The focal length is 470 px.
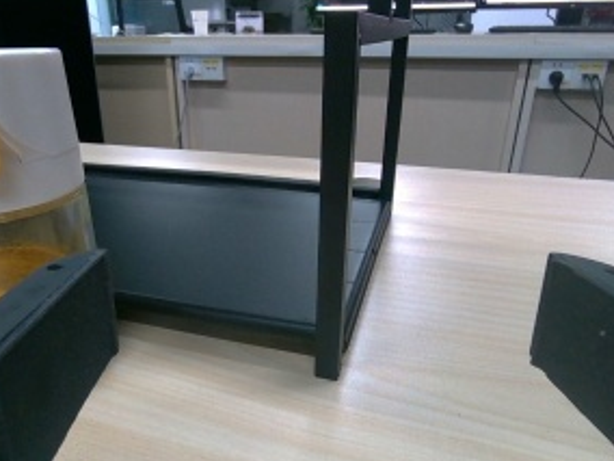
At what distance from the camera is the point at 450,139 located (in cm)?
144.7

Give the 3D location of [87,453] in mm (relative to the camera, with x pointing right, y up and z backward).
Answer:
(-85, -86, -176)

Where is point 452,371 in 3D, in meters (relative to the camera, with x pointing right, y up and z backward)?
(0.070, -0.068, -0.232)

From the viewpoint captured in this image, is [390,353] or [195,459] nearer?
[195,459]

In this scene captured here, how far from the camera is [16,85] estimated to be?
15.1 cm

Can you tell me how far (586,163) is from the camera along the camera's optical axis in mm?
1366

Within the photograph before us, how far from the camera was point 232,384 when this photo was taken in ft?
0.711

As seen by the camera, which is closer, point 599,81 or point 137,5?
point 599,81

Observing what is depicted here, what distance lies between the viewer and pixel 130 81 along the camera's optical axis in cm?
163.1

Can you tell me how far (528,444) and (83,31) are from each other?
1.526 m

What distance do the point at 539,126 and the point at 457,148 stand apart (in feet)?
0.732

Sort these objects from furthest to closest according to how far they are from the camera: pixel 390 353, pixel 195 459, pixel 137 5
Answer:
pixel 137 5, pixel 390 353, pixel 195 459

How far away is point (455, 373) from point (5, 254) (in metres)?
0.201

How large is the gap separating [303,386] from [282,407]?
18 mm

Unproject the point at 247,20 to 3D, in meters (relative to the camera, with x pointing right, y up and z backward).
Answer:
(-0.250, 0.876, -1.962)

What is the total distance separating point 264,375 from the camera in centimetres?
22.3

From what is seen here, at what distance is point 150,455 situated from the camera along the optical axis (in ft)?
0.579

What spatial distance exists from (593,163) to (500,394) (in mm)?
1373

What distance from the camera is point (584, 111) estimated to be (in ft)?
4.330

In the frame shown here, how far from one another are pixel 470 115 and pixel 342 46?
134.3 centimetres

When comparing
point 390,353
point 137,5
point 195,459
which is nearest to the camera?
point 195,459

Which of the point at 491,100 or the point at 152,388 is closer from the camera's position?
the point at 152,388

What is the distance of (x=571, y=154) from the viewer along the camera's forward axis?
137.0cm
